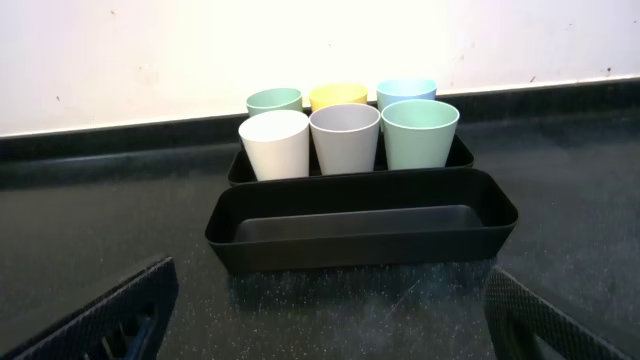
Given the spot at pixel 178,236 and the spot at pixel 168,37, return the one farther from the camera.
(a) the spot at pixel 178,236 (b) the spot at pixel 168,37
b
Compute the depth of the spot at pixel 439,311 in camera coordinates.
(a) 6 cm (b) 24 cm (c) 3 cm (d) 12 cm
b
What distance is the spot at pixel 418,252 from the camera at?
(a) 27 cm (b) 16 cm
a
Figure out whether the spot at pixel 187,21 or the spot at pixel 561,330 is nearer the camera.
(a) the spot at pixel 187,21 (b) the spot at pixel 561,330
b
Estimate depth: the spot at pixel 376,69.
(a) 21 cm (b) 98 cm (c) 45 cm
c
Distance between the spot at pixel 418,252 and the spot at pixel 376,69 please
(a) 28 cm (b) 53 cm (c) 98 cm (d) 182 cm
a
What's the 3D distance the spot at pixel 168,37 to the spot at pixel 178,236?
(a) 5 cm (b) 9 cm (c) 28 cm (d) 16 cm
c
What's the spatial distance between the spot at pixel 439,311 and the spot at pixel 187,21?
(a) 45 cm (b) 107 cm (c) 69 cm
a
